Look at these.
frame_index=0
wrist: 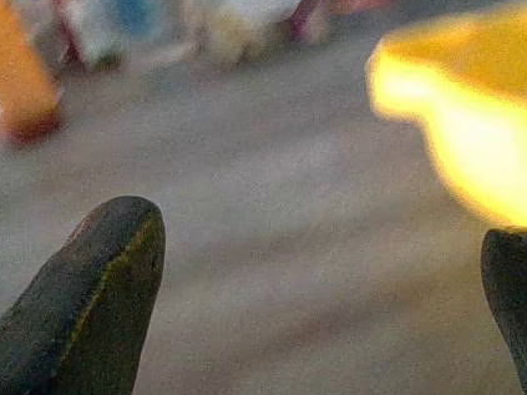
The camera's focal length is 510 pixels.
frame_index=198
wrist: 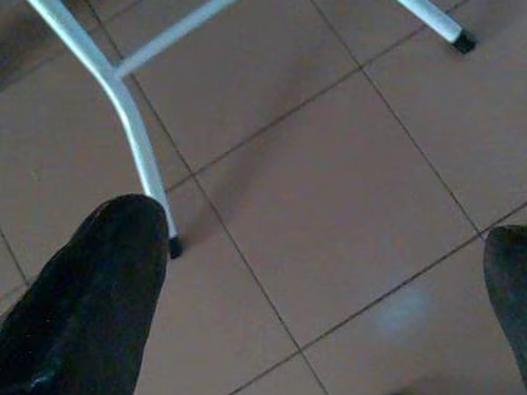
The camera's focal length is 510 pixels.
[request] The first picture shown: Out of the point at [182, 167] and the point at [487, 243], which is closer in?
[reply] point at [487, 243]
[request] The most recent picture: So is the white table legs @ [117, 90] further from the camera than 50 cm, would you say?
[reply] Yep
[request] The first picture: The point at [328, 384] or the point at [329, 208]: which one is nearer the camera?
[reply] point at [328, 384]
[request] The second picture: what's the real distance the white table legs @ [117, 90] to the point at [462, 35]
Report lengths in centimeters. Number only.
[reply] 48.9
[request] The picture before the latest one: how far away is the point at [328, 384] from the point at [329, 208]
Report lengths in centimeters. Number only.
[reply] 7.6
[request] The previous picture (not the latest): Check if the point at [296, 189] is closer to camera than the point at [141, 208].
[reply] Nope
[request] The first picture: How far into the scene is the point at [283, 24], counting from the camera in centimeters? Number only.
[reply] 37.1
